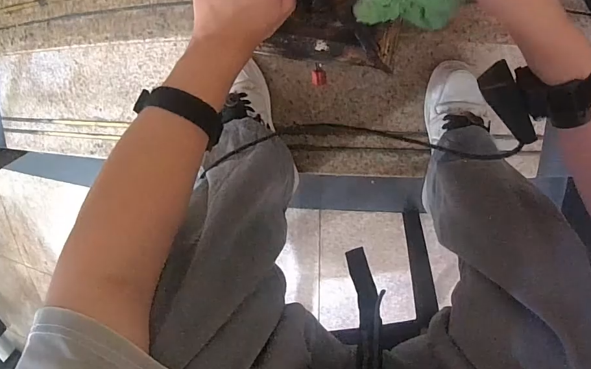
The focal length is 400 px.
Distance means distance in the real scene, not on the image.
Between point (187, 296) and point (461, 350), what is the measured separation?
21.1 centimetres

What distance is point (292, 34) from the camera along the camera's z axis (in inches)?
15.31

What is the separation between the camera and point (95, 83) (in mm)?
718

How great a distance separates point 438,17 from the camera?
0.288 metres

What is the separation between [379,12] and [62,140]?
0.783 metres

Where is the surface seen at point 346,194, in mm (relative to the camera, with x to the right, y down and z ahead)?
(121, 25, 940)

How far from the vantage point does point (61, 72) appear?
28.42 inches

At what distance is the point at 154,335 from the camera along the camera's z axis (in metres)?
0.241

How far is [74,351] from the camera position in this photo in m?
0.182

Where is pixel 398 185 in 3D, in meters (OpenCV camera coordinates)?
(0.236, 0.006, 0.902)

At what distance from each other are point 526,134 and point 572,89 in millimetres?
75

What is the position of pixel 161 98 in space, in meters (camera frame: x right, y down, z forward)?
(-0.114, -0.070, 0.318)

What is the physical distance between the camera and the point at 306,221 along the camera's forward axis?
1.001 m

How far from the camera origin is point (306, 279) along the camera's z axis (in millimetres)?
1077

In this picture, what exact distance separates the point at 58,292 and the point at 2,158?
963 millimetres

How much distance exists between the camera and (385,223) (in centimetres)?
96.2
